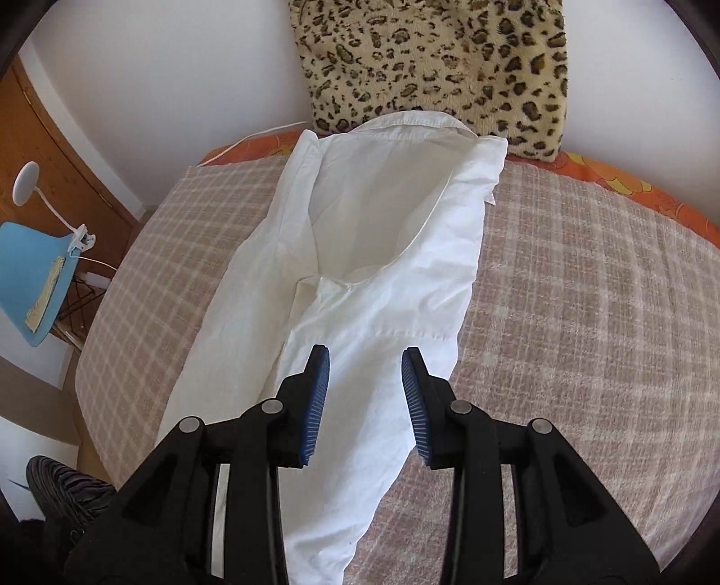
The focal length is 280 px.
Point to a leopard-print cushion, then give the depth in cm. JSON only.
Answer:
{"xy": [441, 63], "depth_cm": 24.1}

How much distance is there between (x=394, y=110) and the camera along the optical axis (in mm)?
312

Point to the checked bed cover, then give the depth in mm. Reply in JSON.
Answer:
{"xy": [585, 315], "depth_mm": 175}

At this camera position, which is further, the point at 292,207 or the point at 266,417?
the point at 292,207

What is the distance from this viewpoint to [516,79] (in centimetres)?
20.8

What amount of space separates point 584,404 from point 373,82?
0.421 m

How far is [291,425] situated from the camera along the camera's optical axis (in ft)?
0.240

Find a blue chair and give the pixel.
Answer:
(32, 279)

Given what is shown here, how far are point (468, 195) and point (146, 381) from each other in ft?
1.308

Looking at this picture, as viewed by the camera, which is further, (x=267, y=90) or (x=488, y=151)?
(x=267, y=90)

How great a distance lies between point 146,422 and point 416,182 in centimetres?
39.7

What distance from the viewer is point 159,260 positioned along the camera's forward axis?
361mm

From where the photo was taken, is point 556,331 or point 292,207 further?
point 292,207

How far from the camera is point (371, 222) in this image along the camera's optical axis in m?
0.255

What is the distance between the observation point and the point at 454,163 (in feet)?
0.803

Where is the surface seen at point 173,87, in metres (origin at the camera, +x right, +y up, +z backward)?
(-0.513, 0.544, -0.465)

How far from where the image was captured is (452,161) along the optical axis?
0.247 m

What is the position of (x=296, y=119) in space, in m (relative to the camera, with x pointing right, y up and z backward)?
(-0.134, 0.345, -0.477)

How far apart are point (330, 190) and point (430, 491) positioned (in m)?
0.287

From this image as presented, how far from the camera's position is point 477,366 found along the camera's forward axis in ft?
0.598
